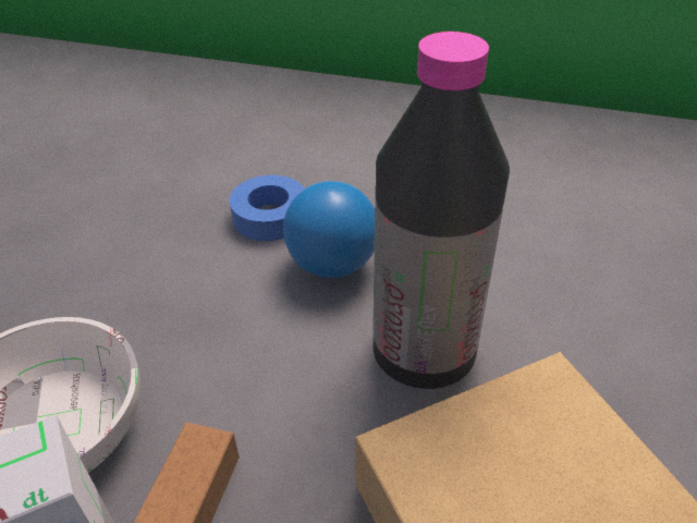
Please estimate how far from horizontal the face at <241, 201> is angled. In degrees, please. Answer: 1
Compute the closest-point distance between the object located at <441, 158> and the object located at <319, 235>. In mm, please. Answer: 32
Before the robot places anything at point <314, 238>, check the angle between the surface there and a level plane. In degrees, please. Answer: 62
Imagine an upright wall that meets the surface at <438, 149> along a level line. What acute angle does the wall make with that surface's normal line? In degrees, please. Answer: 63
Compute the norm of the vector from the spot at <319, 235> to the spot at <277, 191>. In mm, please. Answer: 114
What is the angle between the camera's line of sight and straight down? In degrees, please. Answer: 48
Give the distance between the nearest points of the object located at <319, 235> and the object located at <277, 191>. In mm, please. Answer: 16
